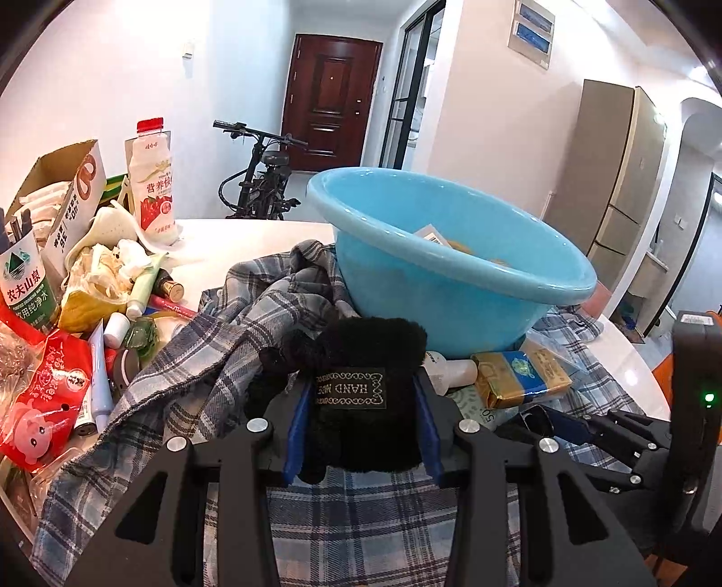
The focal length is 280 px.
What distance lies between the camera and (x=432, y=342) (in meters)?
0.215

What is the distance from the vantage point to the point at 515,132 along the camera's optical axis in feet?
3.946

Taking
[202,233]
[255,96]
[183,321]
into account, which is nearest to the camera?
[183,321]

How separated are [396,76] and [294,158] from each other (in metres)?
1.853

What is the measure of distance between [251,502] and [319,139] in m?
4.034

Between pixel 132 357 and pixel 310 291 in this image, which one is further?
pixel 310 291

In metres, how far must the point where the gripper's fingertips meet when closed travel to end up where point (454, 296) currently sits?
0.085

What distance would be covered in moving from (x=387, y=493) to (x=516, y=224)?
35.2 cm

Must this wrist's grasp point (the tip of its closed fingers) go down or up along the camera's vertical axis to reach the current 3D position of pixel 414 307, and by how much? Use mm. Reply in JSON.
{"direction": "up", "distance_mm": 31}

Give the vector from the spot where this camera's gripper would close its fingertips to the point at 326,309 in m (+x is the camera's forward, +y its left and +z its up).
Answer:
(0.115, 0.029, 0.028)

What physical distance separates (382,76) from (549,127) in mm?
2493

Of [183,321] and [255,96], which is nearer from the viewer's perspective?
[183,321]

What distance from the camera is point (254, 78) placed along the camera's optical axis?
1.576m

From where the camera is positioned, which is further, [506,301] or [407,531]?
[506,301]

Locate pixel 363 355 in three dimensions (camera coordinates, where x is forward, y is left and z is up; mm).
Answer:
(106, -1, -20)

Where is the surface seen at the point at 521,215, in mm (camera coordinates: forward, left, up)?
(321, -223, 119)

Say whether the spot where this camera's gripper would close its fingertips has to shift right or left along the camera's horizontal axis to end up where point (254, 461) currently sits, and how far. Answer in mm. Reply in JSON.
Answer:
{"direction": "left", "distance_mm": 27}

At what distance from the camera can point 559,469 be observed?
49 mm

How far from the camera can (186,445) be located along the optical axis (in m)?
0.061

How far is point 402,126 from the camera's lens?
6.821 ft

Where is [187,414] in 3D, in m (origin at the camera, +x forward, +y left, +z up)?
(0.136, 0.105, -0.069)

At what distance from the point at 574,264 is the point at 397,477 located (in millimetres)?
255

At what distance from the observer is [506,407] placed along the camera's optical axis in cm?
17.4

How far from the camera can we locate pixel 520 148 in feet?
4.142

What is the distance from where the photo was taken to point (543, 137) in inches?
47.32

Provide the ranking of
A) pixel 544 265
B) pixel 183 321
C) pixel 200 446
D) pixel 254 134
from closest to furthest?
pixel 200 446, pixel 183 321, pixel 544 265, pixel 254 134
